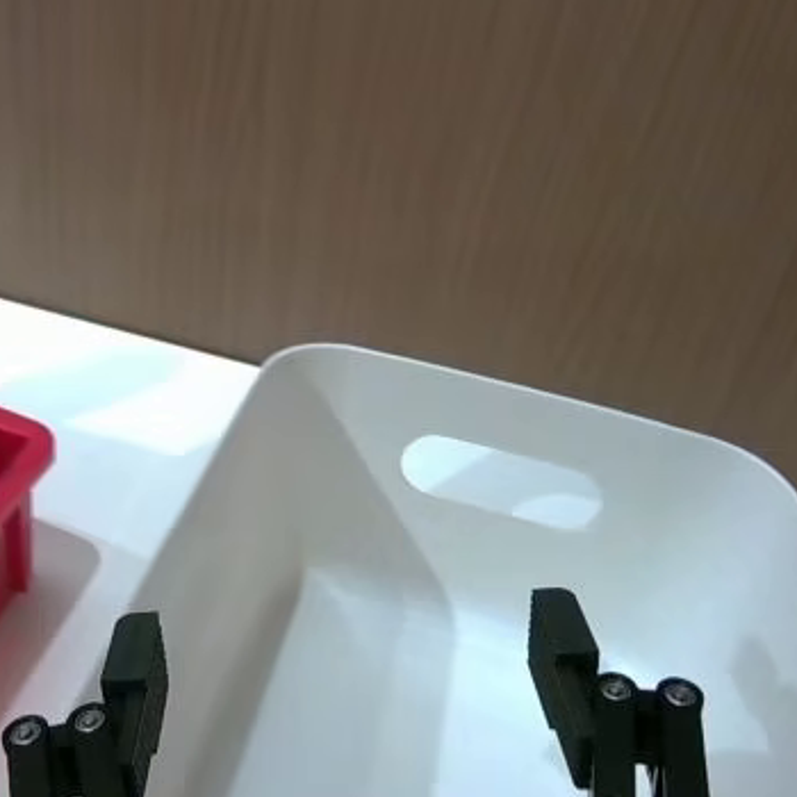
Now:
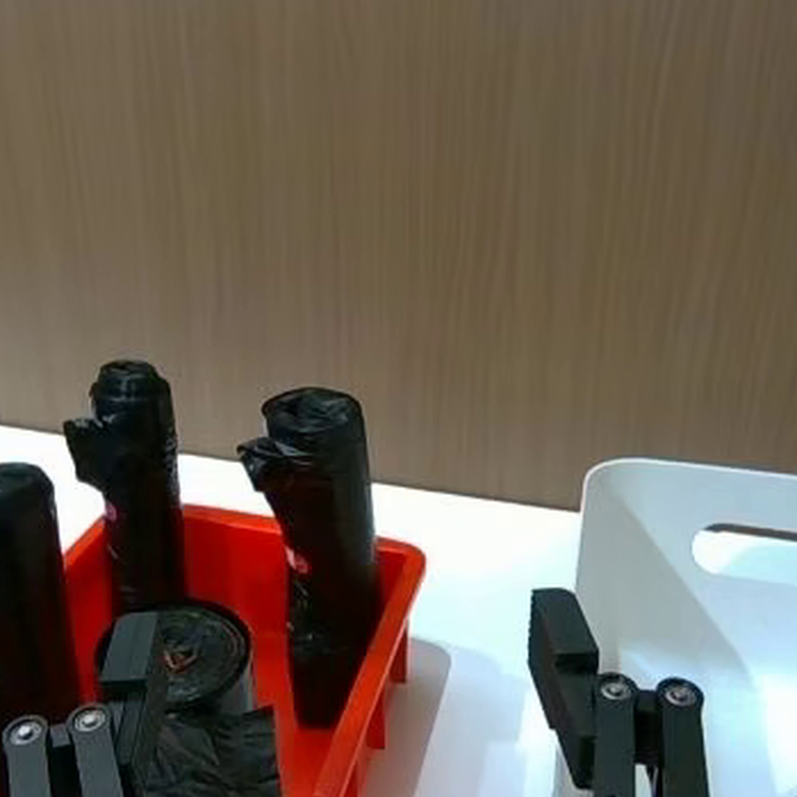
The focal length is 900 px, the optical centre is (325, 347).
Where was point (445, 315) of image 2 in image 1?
[178, 119]
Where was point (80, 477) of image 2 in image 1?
out of view
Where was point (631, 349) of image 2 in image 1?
[400, 193]
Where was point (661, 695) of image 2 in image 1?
on the gripper
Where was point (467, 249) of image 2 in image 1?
[209, 34]
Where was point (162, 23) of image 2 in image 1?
out of view
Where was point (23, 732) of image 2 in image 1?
on the gripper
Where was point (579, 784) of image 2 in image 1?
on the gripper
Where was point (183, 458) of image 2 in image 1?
out of view
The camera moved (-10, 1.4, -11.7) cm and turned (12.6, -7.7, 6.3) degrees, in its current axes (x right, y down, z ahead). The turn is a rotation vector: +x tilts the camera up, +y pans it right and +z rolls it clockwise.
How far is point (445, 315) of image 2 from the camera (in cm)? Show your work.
Match in image 1: (178, 119)
Lens distortion: small
Without the rotation = (178, 119) rotated by (-12.6, 7.7, -6.3) degrees = (290, 333)
Disparity in x = 290 - 445 = -155 px
Pixels from centre = 290 - 325 = -35 px
Depth = (focal length * move right - pixels from centre * move ahead) / disparity = (900 * (-10) - (-35) * (-11.7)) / (-155) = (-9000 - 409.5) / (-155) = -9409.5 / (-155) = 60.7 cm
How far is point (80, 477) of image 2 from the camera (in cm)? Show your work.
Match in image 1: out of view, so can't triangulate
Depth: about 44.4 cm
